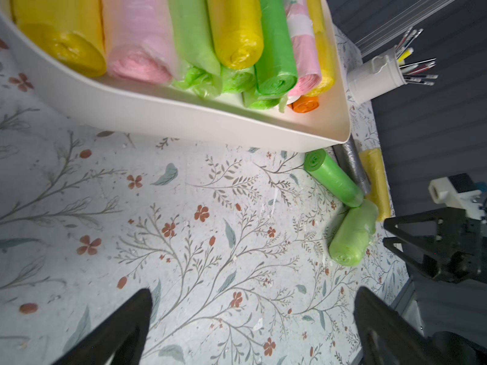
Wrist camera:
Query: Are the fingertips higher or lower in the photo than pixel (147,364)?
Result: higher
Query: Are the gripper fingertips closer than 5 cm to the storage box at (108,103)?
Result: nope
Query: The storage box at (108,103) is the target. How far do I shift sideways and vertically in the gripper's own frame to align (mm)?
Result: left 83 mm, up 73 mm
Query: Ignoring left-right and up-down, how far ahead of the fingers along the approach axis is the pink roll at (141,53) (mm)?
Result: about 114 mm
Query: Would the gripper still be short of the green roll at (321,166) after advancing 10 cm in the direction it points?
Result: yep
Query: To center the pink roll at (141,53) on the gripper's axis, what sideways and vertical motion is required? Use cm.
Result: left 8 cm, up 10 cm
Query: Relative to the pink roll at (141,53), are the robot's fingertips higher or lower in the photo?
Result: lower
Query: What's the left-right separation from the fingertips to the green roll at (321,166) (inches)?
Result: right 4 in
